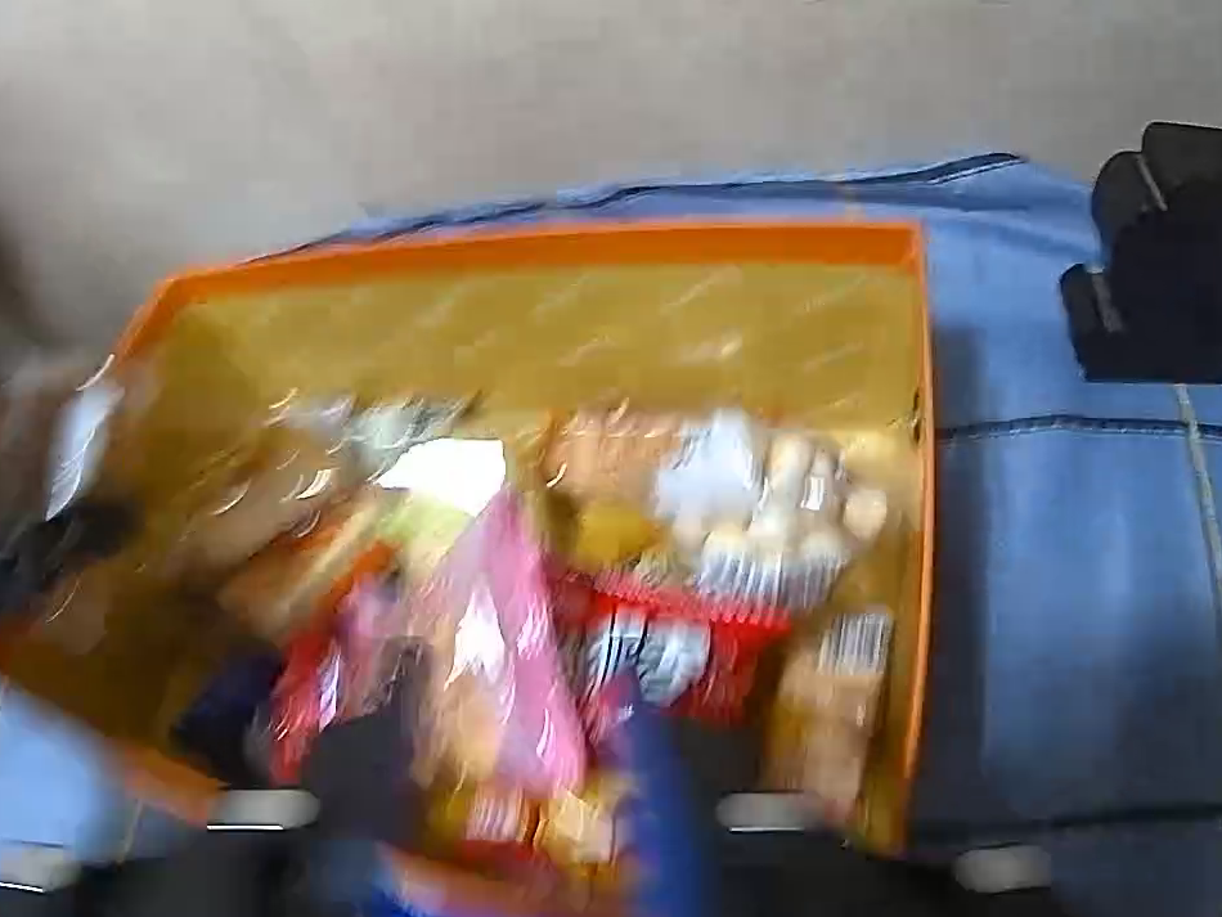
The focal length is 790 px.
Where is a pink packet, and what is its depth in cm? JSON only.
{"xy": [498, 701], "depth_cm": 20.9}
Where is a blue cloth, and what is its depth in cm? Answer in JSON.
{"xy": [1148, 603], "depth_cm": 22.7}
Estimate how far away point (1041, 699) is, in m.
0.229
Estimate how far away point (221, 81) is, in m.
0.387
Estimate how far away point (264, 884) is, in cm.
7.1
